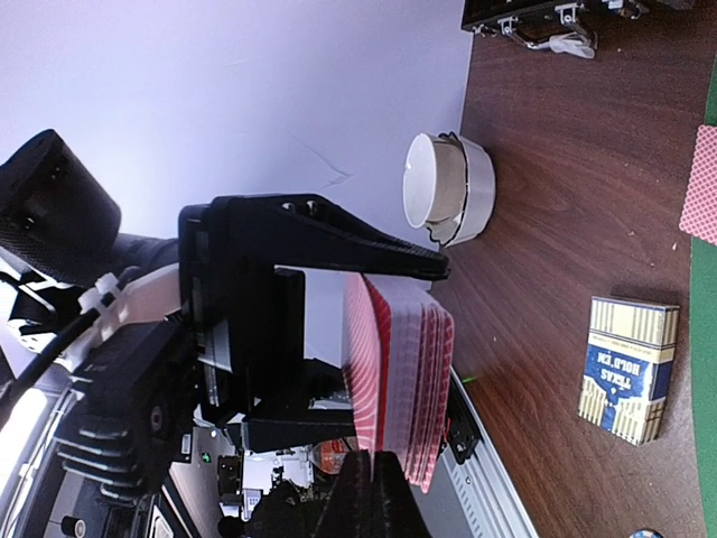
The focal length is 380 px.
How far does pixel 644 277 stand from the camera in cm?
20.8

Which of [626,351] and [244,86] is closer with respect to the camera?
[626,351]

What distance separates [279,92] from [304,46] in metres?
0.075

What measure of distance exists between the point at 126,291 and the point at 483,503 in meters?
0.451

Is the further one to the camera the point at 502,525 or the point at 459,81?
the point at 459,81

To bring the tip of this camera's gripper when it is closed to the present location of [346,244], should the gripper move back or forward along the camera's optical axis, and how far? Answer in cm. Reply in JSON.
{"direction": "forward", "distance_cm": 4.0}

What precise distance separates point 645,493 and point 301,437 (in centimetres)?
23.6

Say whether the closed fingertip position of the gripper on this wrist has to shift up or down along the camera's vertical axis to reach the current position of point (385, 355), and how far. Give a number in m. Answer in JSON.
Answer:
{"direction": "up", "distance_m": 0.031}

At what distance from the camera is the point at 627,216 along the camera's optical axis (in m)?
0.224

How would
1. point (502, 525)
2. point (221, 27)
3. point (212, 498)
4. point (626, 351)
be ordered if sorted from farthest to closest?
point (212, 498) > point (221, 27) > point (502, 525) > point (626, 351)

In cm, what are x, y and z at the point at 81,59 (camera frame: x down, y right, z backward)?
(-31.2, -42.8, -40.4)

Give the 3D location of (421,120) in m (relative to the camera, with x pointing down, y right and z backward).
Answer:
(-0.217, 0.086, -0.535)

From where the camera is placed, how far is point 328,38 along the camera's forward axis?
1.528 feet

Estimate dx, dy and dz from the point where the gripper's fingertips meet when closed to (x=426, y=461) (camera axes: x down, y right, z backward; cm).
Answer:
(0.5, 1.7, -1.3)

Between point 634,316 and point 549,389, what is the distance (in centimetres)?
13.5

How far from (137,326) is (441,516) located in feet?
1.850

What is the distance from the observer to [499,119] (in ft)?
1.301

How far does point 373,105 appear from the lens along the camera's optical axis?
520 millimetres

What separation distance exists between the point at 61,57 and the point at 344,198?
523 millimetres

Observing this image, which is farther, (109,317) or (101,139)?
(101,139)

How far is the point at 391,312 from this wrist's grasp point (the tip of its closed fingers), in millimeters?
43

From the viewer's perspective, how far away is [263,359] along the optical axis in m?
0.171

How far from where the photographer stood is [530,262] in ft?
1.138

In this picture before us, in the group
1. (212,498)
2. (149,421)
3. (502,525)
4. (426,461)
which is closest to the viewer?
(149,421)

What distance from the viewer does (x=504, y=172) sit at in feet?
1.277

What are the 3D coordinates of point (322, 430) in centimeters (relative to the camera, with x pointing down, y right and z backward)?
(6.8, -1.7, -14.8)

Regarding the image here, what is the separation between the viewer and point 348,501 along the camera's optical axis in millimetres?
68
